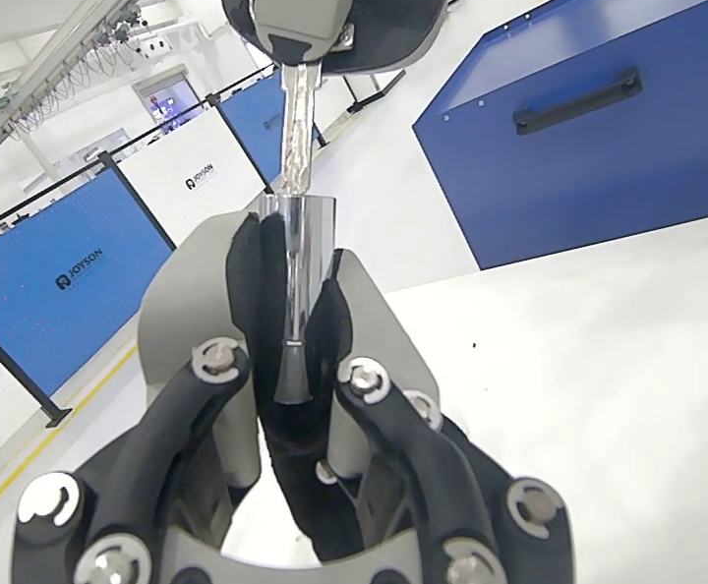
- Which of the spot at pixel 211,406 or the chrome cylinder located at 297,268 is the shorter distance from the camera? Tell me briefly.
- Looks like the spot at pixel 211,406.
- distance camera the spot at pixel 456,42
Tell me briefly.
- Its depth is about 5.91 m.
- Distance from the silver key located at 297,126 to the chrome cylinder located at 297,268? Tell me briefly.
- About 0.04 m apart.
